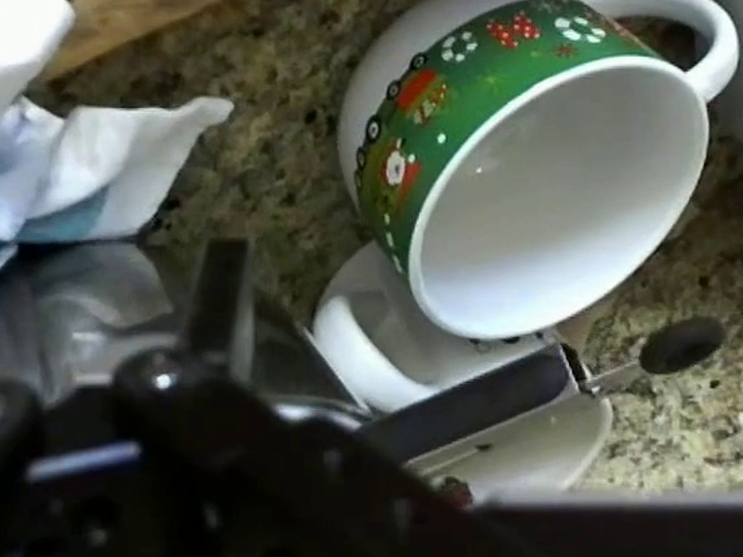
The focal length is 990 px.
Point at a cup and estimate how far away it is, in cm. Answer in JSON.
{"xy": [499, 207], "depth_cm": 39.3}
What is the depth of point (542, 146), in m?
0.389
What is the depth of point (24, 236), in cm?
30.1
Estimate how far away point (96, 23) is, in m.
0.288
